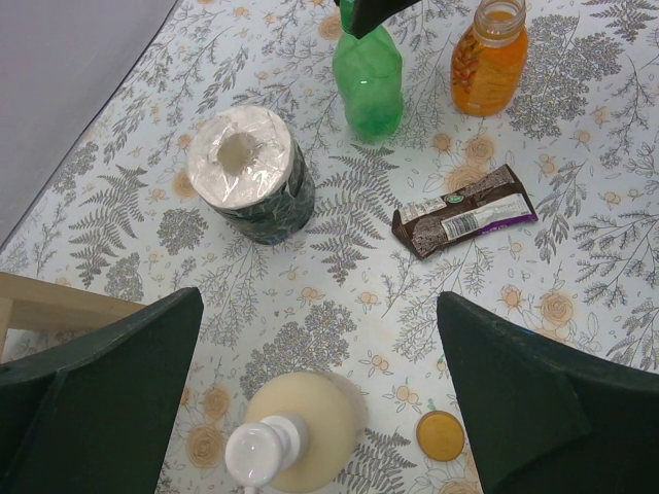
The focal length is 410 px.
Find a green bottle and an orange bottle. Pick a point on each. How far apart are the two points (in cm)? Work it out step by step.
Green bottle: at (367, 64), depth ≈ 33.5 cm
Orange bottle: at (488, 61), depth ≈ 35.6 cm
Difference across the image ≈ 11.1 cm
Depth difference = 35.6 − 33.5 = 2.1 cm
Distance = √(difference across the image² + depth difference²) = √(11.1² + 2.1²) = 11.3 cm
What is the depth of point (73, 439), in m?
0.076
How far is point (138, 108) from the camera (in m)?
0.526
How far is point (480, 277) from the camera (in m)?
0.379
